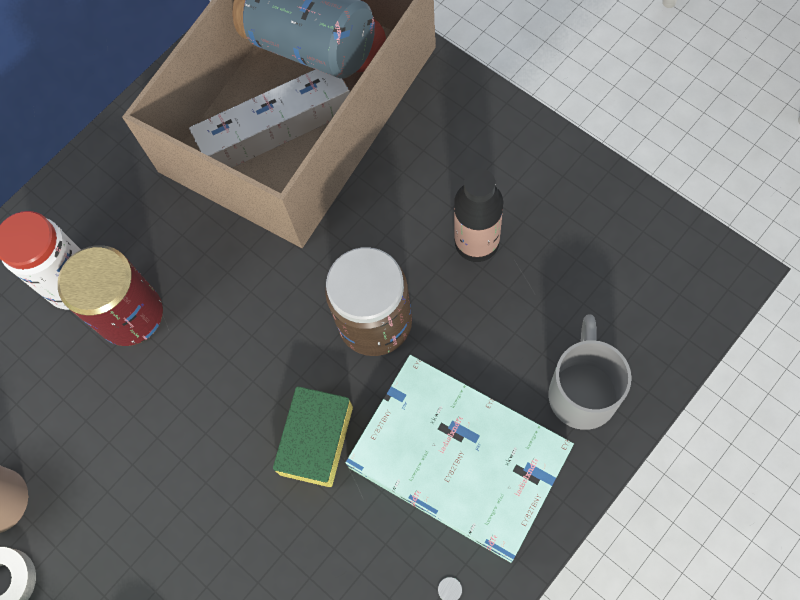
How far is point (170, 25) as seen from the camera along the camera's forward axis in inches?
60.50

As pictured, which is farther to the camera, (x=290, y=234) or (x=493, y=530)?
(x=290, y=234)

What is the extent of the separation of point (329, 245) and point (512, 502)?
0.344 metres

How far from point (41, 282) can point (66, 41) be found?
60.7 cm

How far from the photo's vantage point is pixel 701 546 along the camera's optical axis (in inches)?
60.54

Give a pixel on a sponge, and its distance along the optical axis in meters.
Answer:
(313, 436), 0.895 meters

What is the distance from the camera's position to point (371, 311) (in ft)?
2.788

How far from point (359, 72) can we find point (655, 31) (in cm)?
104.8

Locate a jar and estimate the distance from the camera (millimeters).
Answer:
(369, 301), 853 millimeters

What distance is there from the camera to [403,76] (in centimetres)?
103.4

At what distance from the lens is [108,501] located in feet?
3.023

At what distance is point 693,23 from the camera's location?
6.226 feet

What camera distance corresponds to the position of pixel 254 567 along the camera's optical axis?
2.920 ft

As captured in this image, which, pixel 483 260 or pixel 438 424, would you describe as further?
pixel 483 260

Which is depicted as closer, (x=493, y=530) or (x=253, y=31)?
(x=493, y=530)

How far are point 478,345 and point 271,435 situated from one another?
0.235 m

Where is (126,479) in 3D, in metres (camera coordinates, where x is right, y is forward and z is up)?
(-0.281, 0.928, -0.184)

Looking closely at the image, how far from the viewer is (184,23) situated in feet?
5.126

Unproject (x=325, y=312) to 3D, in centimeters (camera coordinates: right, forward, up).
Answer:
(-8.1, 97.8, -1.4)
